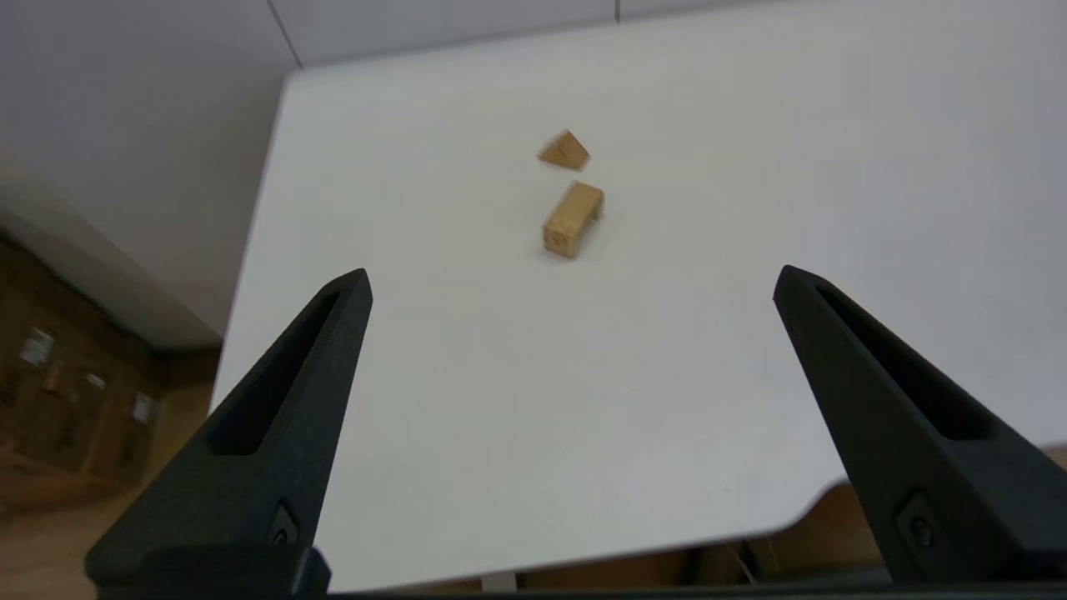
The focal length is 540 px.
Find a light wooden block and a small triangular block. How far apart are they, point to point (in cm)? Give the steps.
Light wooden block: at (579, 209), depth ≈ 45.8 cm
Small triangular block: at (564, 152), depth ≈ 53.6 cm
Gap in the image plane ≈ 7.1 cm
Depth gap = 53.6 - 45.8 = 7.8 cm
Distance = √(gap in the image plane² + depth gap²) = √(7.1² + 7.8²) = 10.5 cm
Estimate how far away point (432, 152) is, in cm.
55.8
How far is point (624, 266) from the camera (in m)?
0.460
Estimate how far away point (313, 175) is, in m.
0.552
